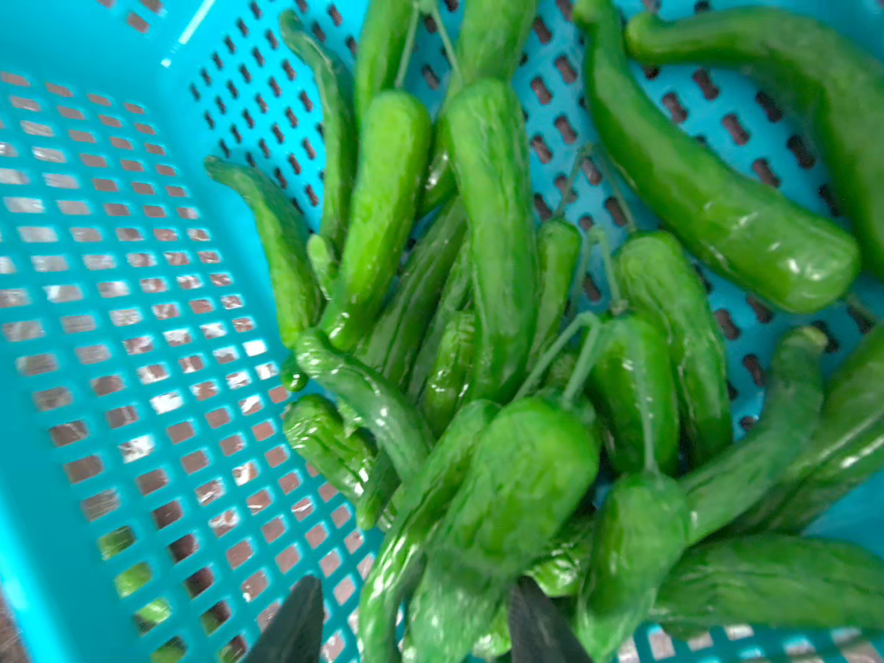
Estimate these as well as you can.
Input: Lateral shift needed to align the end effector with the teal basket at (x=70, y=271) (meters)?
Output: left: 0.116
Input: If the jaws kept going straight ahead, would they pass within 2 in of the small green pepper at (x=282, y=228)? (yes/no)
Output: No.
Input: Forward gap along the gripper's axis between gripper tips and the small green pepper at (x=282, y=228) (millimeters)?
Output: 106
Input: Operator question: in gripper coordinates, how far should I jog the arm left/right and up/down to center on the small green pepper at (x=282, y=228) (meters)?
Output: left: 0.054, up: 0.059
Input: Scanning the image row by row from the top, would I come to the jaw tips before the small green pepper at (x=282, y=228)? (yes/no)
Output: No.
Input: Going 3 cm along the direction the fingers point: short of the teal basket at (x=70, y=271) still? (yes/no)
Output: Yes.
